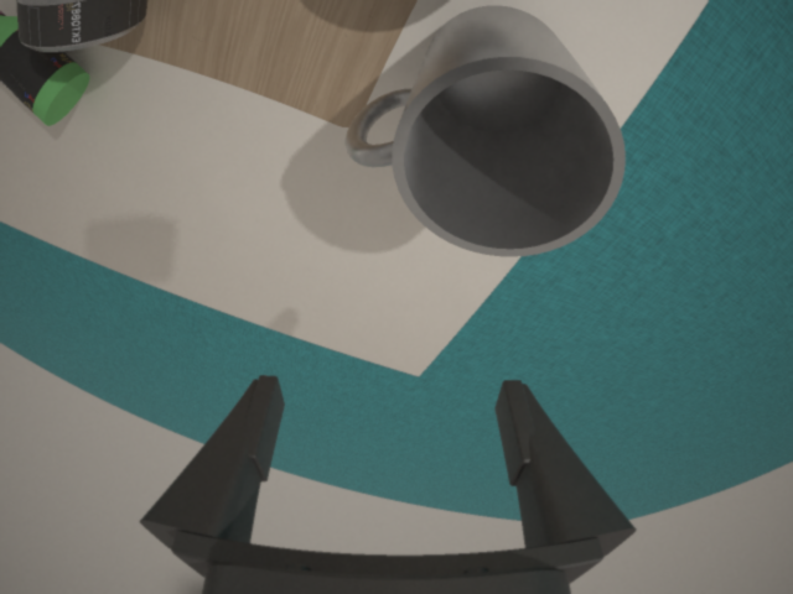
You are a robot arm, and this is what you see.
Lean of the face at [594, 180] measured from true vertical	0°
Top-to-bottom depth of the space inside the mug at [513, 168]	107 millimeters
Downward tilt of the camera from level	39°
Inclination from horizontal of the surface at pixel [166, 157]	0°
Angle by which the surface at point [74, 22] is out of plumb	49°
